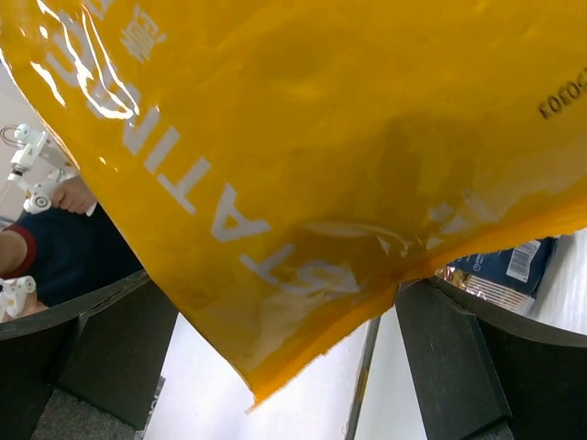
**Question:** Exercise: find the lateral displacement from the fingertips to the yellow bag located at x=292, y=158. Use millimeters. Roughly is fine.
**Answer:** Right by 4 mm.

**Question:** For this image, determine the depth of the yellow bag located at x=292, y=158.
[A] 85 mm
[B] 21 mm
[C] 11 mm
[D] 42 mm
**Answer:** [A]

